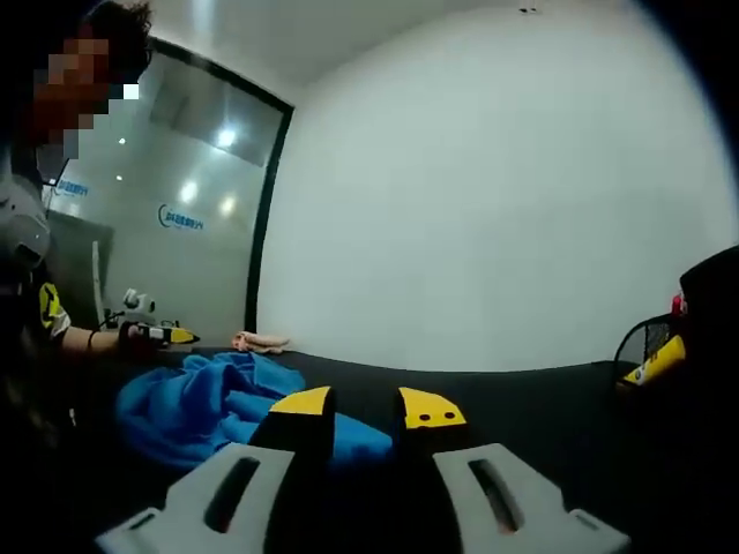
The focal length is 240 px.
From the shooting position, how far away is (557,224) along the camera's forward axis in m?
0.441

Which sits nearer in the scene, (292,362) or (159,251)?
(292,362)

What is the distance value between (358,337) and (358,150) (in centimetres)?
70.7

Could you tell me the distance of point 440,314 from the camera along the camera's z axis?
0.598 metres

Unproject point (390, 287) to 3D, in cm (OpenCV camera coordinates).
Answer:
(6.5, 3.2, 70.1)

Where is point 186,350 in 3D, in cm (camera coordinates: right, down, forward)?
(-53.9, 21.8, 55.4)

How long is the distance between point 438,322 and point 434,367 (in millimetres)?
118

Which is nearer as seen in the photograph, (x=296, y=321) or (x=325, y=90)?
(x=296, y=321)

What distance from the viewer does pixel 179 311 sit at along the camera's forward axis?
84.2cm

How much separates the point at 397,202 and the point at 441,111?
384 mm

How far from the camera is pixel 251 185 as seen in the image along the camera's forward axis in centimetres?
118.0

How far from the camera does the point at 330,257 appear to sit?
0.869 meters

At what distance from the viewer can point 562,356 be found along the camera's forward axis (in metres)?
0.394

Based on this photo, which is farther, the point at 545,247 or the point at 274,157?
the point at 274,157

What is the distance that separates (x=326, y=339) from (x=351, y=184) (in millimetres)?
575

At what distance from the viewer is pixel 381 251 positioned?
2.431ft

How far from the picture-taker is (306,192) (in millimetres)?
1039
